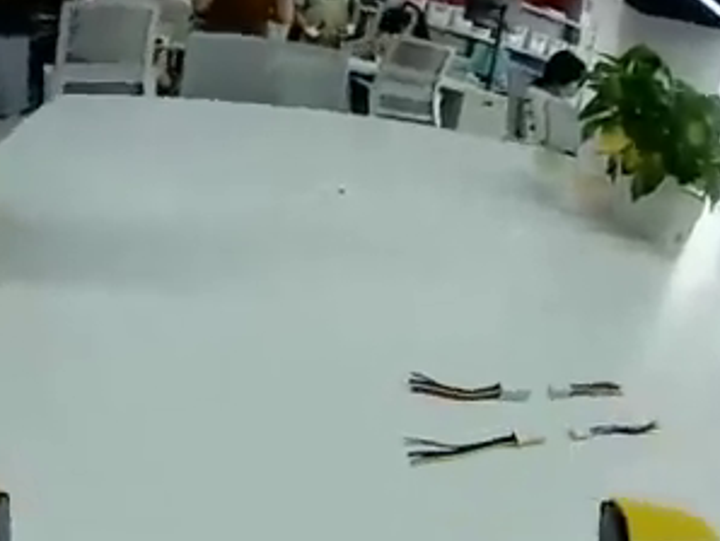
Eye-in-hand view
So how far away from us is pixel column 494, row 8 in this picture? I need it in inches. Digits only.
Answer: 152.4
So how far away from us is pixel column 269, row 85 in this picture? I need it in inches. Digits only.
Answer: 51.8
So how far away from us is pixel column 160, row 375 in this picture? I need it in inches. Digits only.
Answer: 11.7
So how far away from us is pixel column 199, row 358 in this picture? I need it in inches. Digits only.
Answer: 12.7
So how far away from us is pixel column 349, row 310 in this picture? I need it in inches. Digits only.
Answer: 16.3
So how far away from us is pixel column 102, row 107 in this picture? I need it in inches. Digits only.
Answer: 36.1
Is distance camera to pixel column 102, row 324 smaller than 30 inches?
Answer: yes
